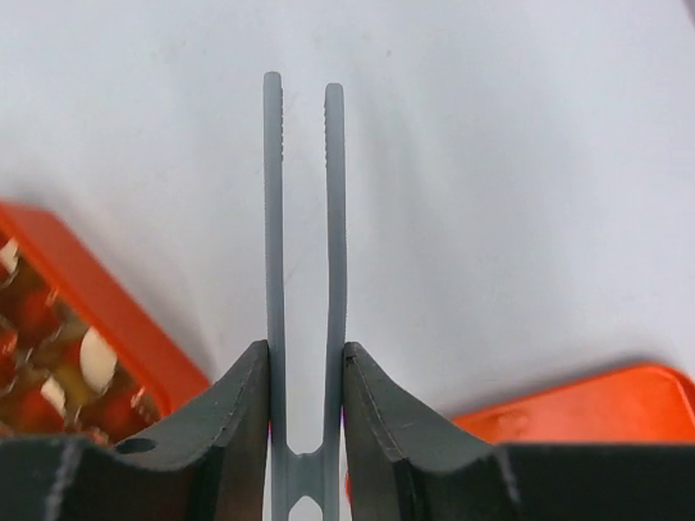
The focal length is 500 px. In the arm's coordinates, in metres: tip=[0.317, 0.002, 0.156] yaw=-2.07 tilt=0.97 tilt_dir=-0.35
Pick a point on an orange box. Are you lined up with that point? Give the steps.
Orange box: at (21, 338)
Spot straight below the gripper: (361, 340)
Offset right in the picture: about -0.194 m
Offset up in the picture: about 0.003 m
Picture right, in the arm's axes = (cos(yaw), sin(yaw)) = (cos(-2.07), sin(-2.07)) = (-0.479, -0.878)
Picture up, in the arm's axes = (-sin(yaw), cos(yaw)) = (0.878, -0.479)
Move = offset right * picture right + offset up * picture up = -0.194 * (-0.479, -0.878) + 0.003 * (0.878, -0.479) = (0.096, 0.169) m
Target = tip + move = (0.317, 0.002) + (0.096, 0.169) = (0.413, 0.171) m
Distance to move = sqrt(0.096^2 + 0.169^2) = 0.194 m
Lined up (within 0.02 m)? 0.194 >= 0.02, so no
